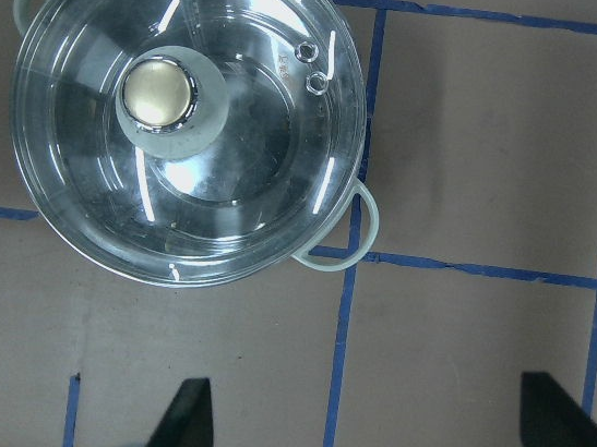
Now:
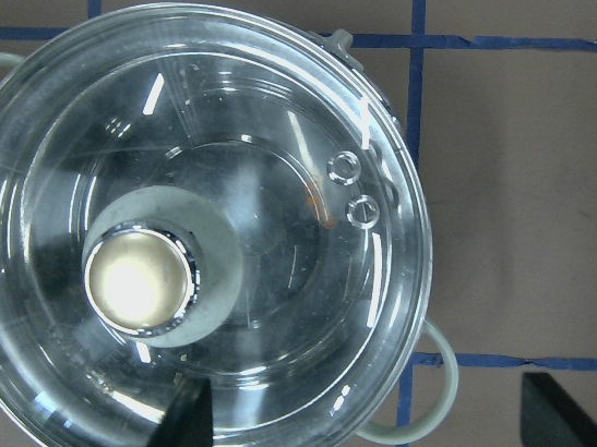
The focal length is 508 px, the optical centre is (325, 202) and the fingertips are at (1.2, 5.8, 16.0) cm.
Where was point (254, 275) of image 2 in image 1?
[237, 160]
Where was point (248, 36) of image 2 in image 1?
out of view
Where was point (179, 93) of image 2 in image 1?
[192, 17]
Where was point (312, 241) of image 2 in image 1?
[283, 136]
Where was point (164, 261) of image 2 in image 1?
[176, 83]
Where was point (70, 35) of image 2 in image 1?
out of view
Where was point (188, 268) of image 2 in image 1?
[191, 92]
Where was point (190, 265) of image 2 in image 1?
[193, 91]
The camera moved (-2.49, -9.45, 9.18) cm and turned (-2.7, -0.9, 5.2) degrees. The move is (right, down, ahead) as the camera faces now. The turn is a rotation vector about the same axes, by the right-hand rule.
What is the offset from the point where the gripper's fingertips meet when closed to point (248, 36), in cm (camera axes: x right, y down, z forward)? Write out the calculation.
In image 1: out of view, so can't triangulate
Depth ≈ 24.7 cm
Right of the camera = (x - centre x) × depth / focal length = (248 - 325) × 24.7 / 508 = -3.7 cm
Down from the camera = (y - centre y) × depth / focal length = (36 - 202) × 24.7 / 508 = -8.1 cm
From the fingertips = (right, down, depth) - fingertips = (-3.7, -8.1, 24.7) - (1.2, 5.8, 16.0) = (-4.9, -13.9, 8.7) cm
Between the fingers? no
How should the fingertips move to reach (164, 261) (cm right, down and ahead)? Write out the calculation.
In image 1: (176, 83)
Lens distortion: small
With the camera's turn undone = (176, 83) rotated by (2.7, 0.9, -5.2) degrees = (172, 72)
Disparity in y = 72 - 261 = -189 px
Pixels from centre = 72 - 202 = -130 px
Depth = (focal length × move down - pixels from centre × move ahead) / disparity = (508 × (-9.45) - (-130) × 9.18) / (-189) = (-4800.6 - (-1193.4)) / (-189) = -3607.2 / (-189) = 19.1 cm
Right of the camera = (x - centre x) × depth / focal length = (164 - 325) × 19.1 / 508 = -6.1 cm
Down from the camera = (y - centre y) × depth / focal length = (261 - 202) × 19.1 / 508 = 2.2 cm
From the fingertips = (right, down, depth) - fingertips = (-6.1, 2.2, 19.1) - (1.2, 5.8, 16.0) = (-7.3, -3.6, 3.1) cm
Between the fingers? no
